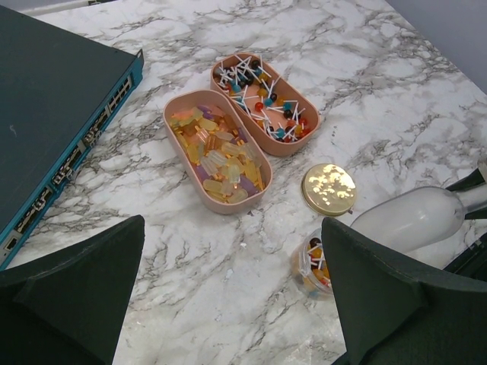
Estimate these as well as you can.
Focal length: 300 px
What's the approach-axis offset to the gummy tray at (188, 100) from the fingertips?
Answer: That'd be 30.5 cm.
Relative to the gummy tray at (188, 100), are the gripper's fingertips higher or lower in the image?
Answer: The gripper's fingertips are lower in the image.
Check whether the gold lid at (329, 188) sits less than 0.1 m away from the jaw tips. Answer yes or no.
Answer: No.
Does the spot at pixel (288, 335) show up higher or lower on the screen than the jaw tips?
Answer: The spot at pixel (288, 335) is lower in the 2D image.
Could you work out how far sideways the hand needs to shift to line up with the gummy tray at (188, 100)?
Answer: It's 8.0 cm to the left.
